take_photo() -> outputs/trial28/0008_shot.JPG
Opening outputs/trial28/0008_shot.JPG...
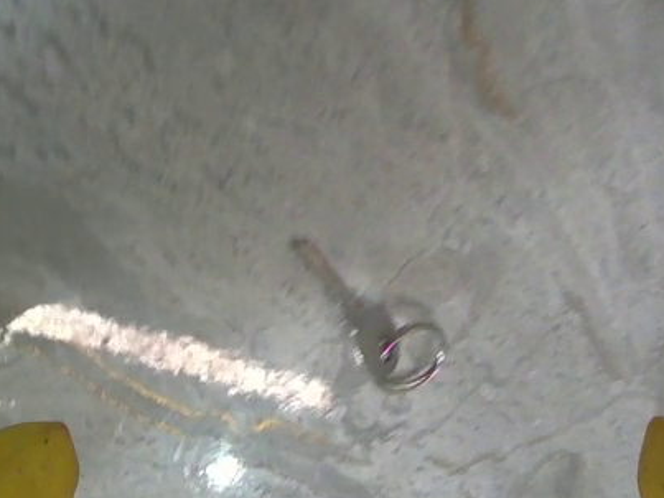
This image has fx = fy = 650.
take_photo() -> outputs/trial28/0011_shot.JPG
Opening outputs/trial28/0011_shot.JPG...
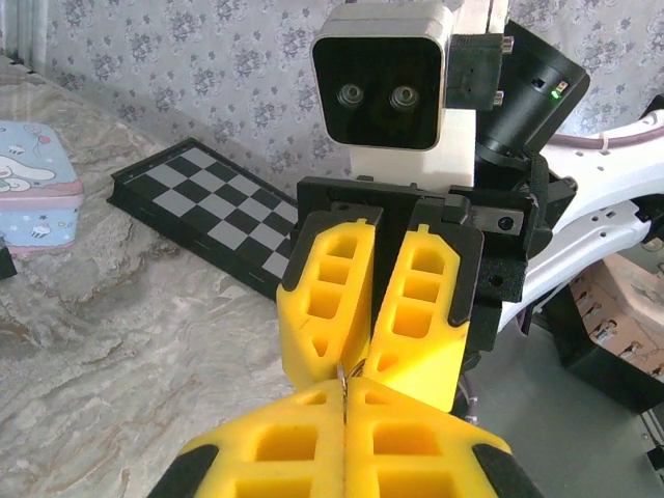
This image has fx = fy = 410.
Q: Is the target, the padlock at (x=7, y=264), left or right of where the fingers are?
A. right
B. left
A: B. left
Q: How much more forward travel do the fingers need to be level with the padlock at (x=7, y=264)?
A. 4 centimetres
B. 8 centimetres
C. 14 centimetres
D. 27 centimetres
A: D. 27 centimetres
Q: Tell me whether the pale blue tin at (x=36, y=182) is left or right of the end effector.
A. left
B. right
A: A. left
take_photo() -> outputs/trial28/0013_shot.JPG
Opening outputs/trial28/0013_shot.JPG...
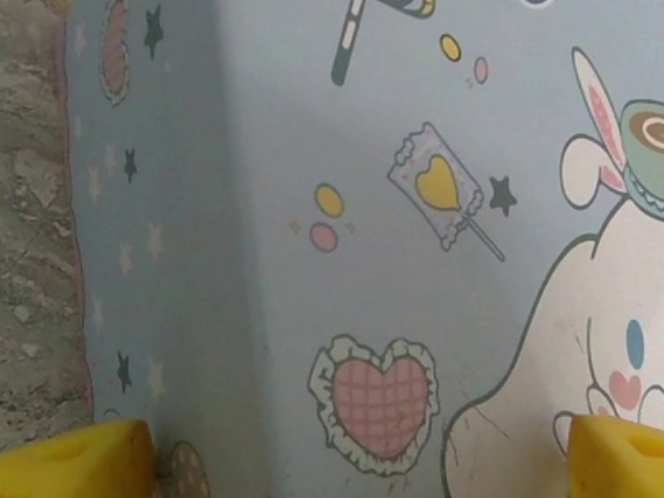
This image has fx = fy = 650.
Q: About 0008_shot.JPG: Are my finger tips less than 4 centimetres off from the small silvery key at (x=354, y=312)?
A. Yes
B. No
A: B. No
